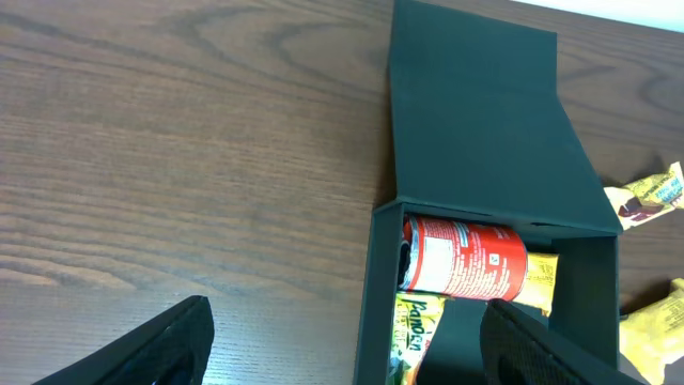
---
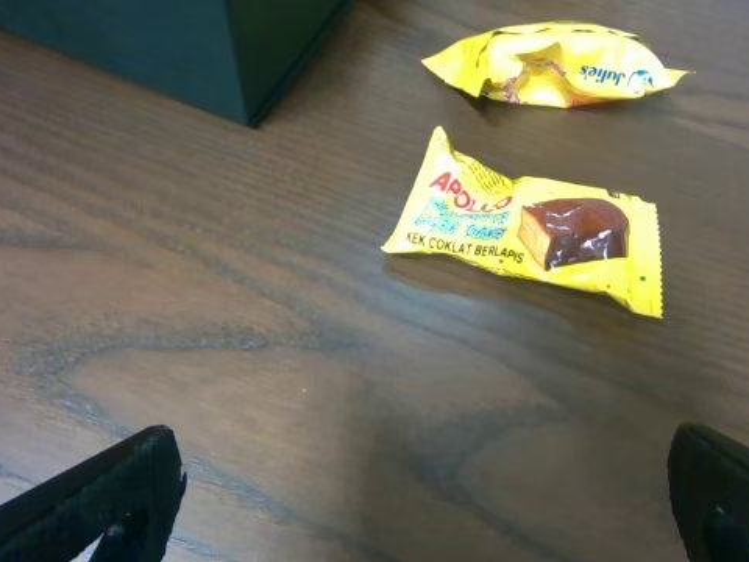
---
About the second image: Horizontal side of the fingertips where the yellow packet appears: right
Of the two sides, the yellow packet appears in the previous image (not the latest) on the right.
